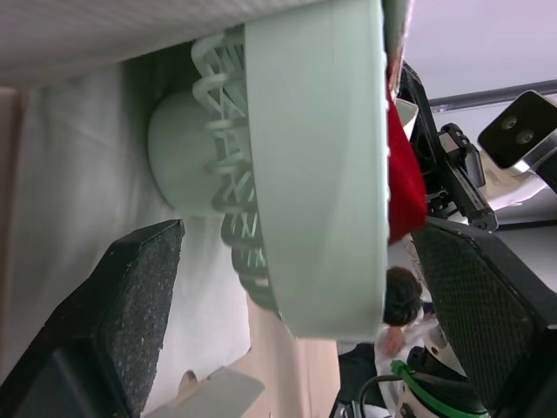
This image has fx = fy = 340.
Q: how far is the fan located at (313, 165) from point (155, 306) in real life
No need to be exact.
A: Estimated: 5 cm.
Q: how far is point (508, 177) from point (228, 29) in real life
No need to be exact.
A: Estimated: 18 cm.
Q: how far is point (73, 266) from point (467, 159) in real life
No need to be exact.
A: Estimated: 18 cm.
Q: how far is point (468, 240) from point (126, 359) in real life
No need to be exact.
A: Estimated: 7 cm.
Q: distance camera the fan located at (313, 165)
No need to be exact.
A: Somewhere near 6 cm.
